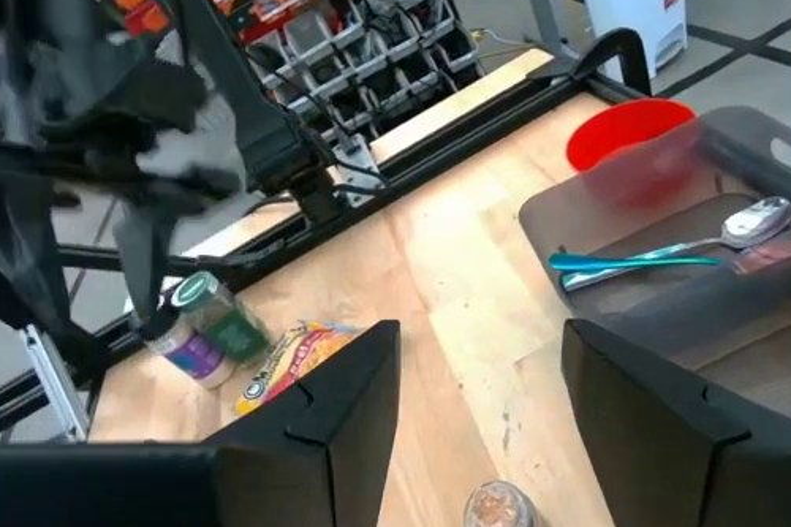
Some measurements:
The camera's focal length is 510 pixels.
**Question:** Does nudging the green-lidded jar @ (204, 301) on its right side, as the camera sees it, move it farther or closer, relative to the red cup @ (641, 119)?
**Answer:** farther

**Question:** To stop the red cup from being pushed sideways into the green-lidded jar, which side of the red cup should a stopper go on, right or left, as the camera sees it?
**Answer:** left

